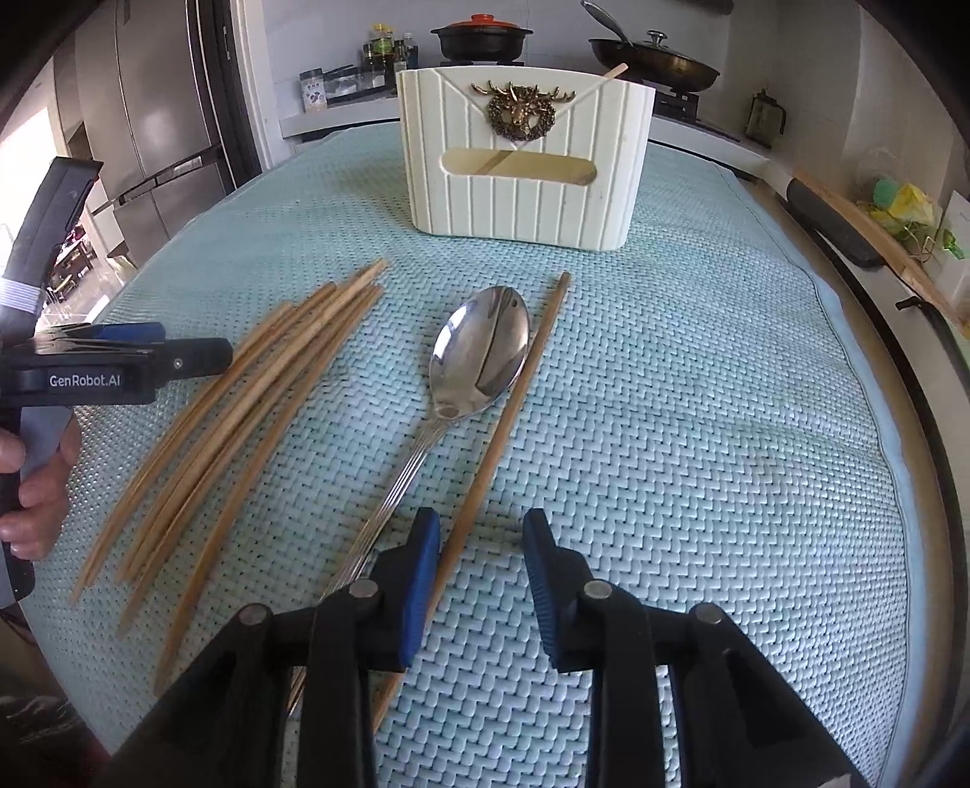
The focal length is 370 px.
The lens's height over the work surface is 0.13 m.
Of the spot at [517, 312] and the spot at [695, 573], the spot at [695, 573] is lower.
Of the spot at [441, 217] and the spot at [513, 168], the spot at [513, 168] is higher.
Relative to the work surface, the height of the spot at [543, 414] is 0.00 m.
